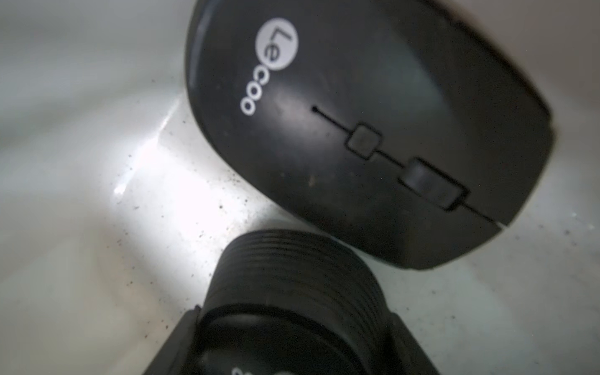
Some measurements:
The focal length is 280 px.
What distance separates the black mouse at [287, 360] from the camera? -> 6.9 cm.
Not the pixel distance, the real one: how far is point [540, 345] from the black mouse at [287, 360]? -> 8.1 cm.
Depth to point [455, 102], please. -> 6.3 cm.
Of point [277, 316] and point [540, 345], which one is farther from the camera? -> Point [540, 345].
